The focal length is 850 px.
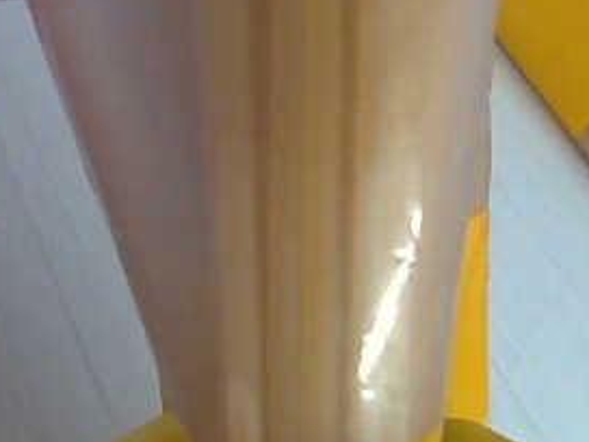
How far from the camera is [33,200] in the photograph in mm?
195

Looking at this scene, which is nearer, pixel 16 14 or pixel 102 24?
pixel 102 24

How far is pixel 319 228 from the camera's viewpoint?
2.21 inches

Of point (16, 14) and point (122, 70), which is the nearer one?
point (122, 70)

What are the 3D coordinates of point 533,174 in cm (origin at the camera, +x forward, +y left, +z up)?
(25.0, -7.1, 1.4)

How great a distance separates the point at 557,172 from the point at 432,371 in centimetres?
20.3

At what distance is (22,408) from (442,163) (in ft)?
0.43

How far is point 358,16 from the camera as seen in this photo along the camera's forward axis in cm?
5.2

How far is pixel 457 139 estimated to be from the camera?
0.06m

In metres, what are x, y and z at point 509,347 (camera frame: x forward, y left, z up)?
(0.212, -0.053, -0.031)

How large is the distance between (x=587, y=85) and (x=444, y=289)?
21.2 cm

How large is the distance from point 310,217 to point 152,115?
1.3 cm

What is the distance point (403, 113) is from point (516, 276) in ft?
0.59

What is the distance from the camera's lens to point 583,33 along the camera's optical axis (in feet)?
0.85

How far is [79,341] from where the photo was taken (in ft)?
0.59

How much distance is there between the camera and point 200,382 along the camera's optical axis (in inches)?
2.45

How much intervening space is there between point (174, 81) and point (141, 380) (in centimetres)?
13.3

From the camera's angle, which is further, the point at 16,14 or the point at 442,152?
the point at 16,14

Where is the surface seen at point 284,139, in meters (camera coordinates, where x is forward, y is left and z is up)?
(0.054, 0.001, 0.005)

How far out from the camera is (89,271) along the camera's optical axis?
0.621 feet

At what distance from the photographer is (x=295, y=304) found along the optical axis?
5.8 centimetres
